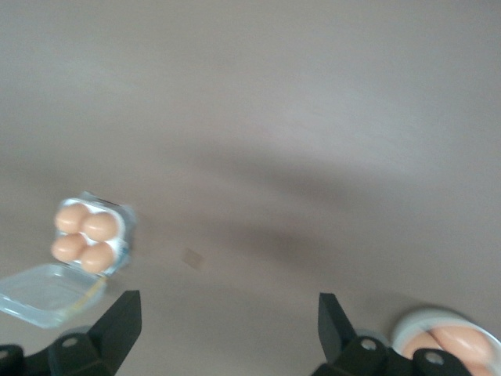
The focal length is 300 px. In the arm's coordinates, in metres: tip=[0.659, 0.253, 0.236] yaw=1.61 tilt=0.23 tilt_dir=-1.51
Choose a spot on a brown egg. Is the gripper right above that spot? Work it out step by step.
Brown egg: at (68, 219)
Going straight down, the gripper lands at: (284, 213)
Gap right in the image ≈ -0.286 m
Gap up in the image ≈ -0.008 m
Image right, in the arm's axes = (cos(yaw), sin(yaw)) = (cos(1.61), sin(1.61)) = (-0.039, 0.999)
Image up, in the arm's axes = (-sin(yaw), cos(yaw)) = (-0.999, -0.039)
Move = gap right × image right + gap up × image up = -0.286 × (-0.039, 0.999) + (-0.008) × (-0.999, -0.039) = (0.019, -0.285) m
New position = tip + move = (0.659, 0.253) + (0.019, -0.285) = (0.678, -0.032) m
Distance to move = √(0.019² + (-0.285)²) = 0.286 m
Lined up (within 0.02 m)? 0.286 ≥ 0.02, so no
